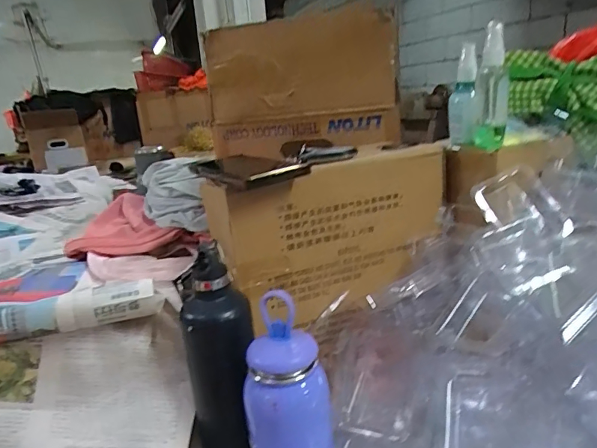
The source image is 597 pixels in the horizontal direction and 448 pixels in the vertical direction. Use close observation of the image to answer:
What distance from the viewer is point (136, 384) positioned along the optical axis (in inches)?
19.73

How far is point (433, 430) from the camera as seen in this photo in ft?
1.284

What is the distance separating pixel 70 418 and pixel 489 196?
1.711ft

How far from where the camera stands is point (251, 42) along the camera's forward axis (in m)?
0.716

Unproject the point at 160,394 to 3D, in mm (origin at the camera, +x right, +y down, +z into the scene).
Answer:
(-151, 186, 501)

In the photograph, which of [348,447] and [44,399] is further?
[44,399]

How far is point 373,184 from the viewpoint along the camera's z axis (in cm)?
55.0

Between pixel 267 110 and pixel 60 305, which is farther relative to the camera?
pixel 267 110

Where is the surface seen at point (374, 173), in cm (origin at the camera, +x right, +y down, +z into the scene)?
(9.0, -6.0, 54.7)

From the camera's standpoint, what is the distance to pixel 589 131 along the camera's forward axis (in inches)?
22.44

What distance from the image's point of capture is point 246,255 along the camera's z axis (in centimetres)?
51.5

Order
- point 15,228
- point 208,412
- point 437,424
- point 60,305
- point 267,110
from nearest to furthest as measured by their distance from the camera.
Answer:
point 437,424 < point 60,305 < point 208,412 < point 267,110 < point 15,228

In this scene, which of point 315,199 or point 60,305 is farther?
point 315,199

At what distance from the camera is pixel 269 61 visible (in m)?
0.749

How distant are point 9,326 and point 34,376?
3.26 inches

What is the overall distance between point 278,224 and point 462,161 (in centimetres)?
23.9

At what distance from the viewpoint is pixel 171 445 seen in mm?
476

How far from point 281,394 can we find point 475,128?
0.399 metres

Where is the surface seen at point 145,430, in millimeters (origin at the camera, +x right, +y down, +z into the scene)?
(-160, 217, 481)

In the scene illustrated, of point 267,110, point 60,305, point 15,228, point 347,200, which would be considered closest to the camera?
point 60,305

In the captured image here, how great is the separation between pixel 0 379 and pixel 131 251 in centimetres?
22.2

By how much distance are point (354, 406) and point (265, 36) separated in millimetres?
555

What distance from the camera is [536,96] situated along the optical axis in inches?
23.90
